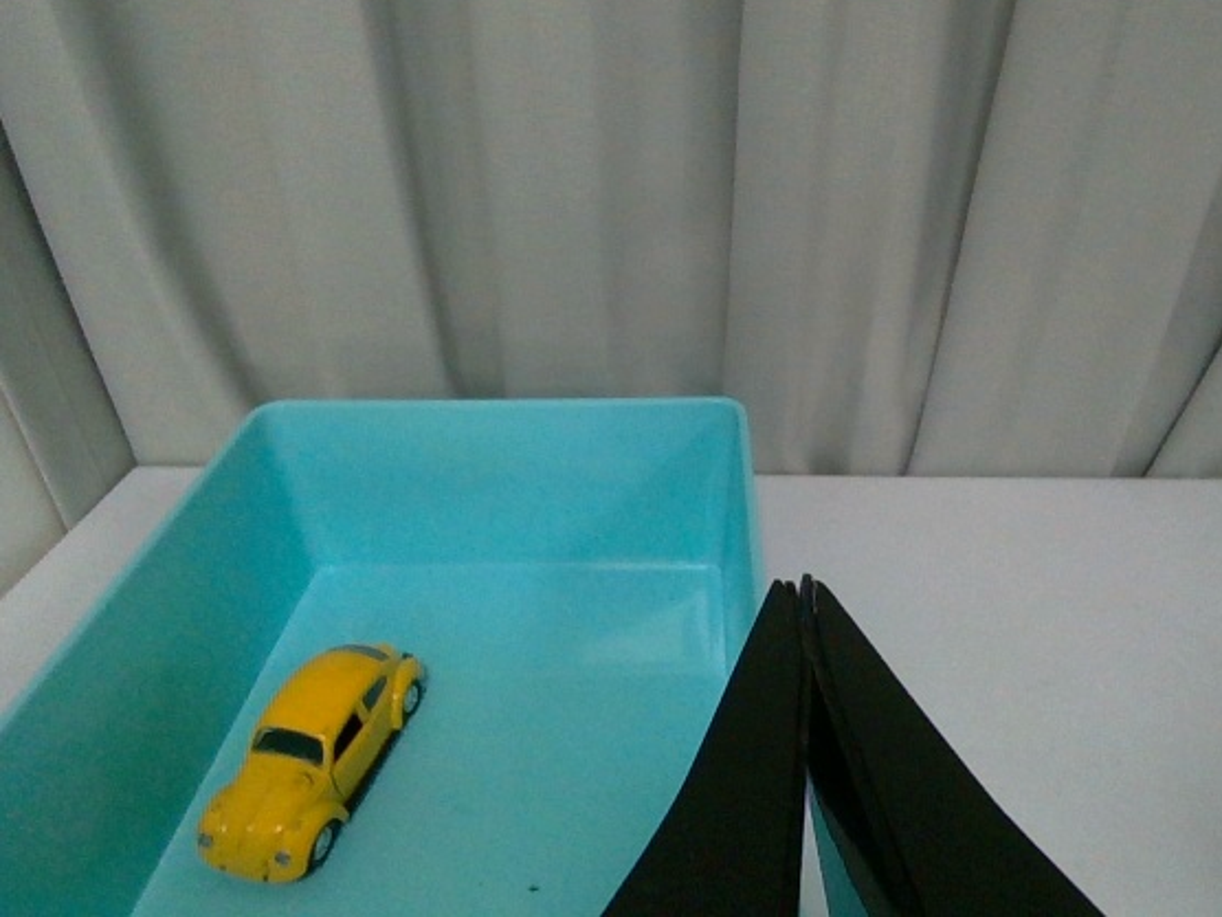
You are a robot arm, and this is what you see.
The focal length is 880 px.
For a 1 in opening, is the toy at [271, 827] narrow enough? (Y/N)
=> N
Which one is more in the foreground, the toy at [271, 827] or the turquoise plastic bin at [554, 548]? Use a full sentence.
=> From the camera's viewpoint, the closer of the toy at [271, 827] and the turquoise plastic bin at [554, 548] is the toy.
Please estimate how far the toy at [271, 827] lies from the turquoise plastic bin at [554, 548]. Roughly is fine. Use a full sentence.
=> Taking depth into account, the toy at [271, 827] and the turquoise plastic bin at [554, 548] are 19 cm apart.
